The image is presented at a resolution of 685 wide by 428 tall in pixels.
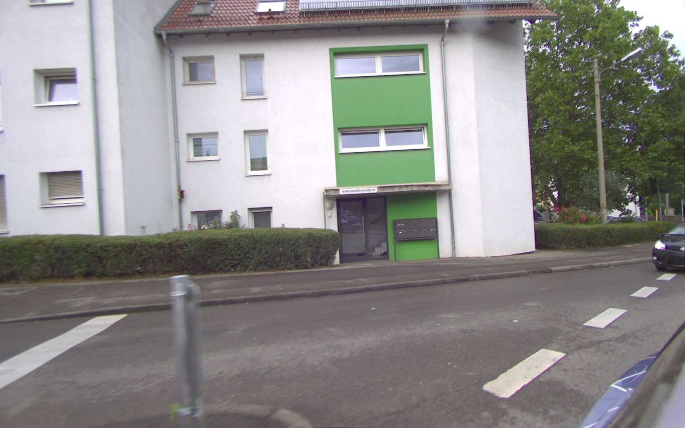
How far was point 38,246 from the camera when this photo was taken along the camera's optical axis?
8.57m

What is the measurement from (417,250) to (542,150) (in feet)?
49.1

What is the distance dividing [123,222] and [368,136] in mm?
10023

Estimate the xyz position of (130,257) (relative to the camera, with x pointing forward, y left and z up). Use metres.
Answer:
(9.04, 5.28, -1.16)

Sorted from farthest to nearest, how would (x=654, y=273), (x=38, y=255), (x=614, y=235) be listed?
1. (x=614, y=235)
2. (x=654, y=273)
3. (x=38, y=255)

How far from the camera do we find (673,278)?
28.9 ft

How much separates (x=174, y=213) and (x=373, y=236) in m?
8.12

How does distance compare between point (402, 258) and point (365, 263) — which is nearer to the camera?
point (365, 263)

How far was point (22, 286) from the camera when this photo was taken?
845 cm

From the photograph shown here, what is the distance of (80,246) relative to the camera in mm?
8658

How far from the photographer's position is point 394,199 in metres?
13.1

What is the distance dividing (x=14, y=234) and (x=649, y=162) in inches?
1203

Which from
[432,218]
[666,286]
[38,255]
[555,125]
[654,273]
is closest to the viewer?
[666,286]

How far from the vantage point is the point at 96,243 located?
879 cm

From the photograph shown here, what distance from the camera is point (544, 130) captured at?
2741cm

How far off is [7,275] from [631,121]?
102 feet

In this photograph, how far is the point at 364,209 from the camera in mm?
13319

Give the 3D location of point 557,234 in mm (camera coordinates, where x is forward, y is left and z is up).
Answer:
(15258, -9450, -999)

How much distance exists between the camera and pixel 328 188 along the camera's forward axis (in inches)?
467

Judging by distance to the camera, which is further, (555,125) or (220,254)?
(555,125)

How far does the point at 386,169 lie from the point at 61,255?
32.8ft

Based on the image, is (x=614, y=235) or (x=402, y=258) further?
(x=614, y=235)

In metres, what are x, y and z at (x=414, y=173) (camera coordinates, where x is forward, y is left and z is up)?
(13.14, -2.82, 1.30)
